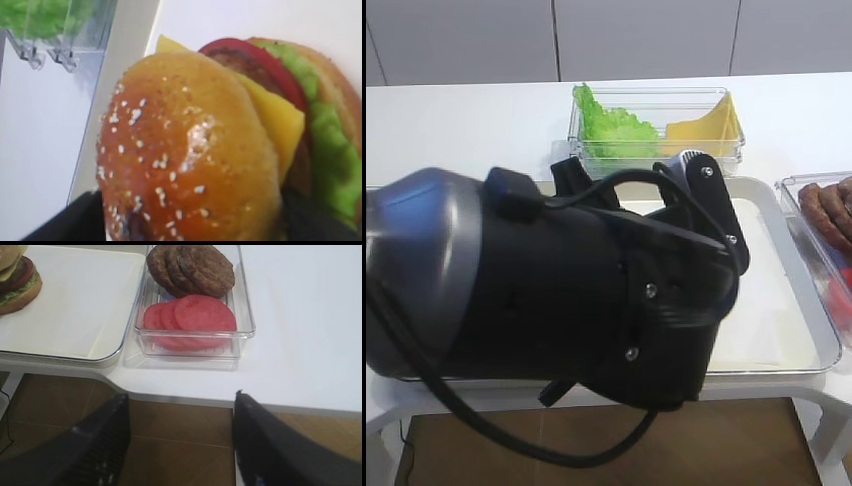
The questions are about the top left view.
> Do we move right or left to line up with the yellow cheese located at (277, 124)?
My answer: right.
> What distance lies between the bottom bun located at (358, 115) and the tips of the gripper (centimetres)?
My estimate: 7.3 centimetres.
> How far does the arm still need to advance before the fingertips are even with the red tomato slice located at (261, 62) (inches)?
The red tomato slice located at (261, 62): 1.1 inches.
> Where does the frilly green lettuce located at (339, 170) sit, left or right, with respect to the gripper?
The frilly green lettuce located at (339, 170)? right.
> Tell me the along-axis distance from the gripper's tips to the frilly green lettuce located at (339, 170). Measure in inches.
Roughly 0.5 inches ahead of the tips.
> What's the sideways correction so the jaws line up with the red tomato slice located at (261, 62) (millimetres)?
That's 25 millimetres right.
